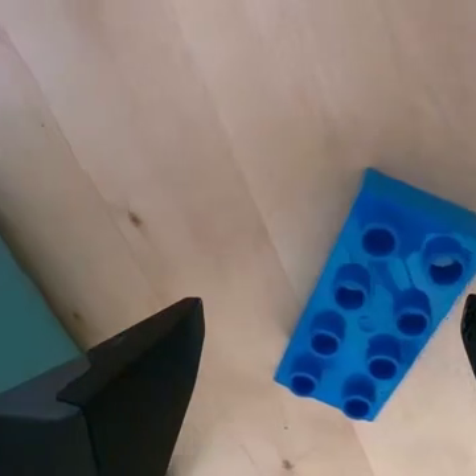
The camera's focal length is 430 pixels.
Centering the tool tip on the blue block seen at (382, 296) calls for a sideways translation of 1.2 cm to the right.
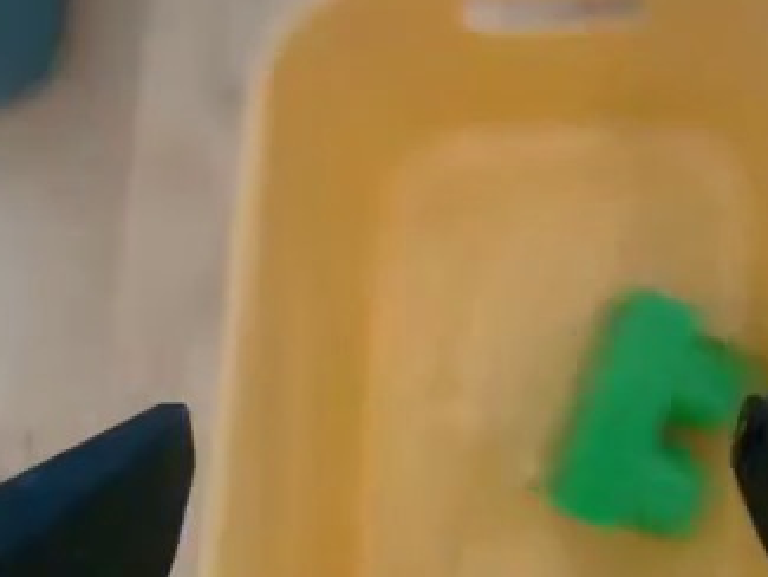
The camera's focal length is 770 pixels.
Centering the tool tip on the yellow bin seen at (317, 355) calls for a sideways translation of 3.2 cm to the left.
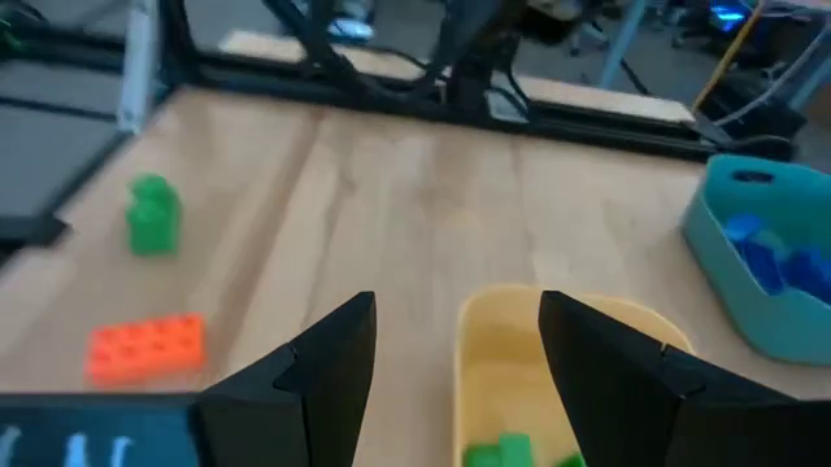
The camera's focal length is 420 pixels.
Centering the tool tip on the orange block seen at (144, 349) calls for a sideways translation of 18.0 cm to the left.
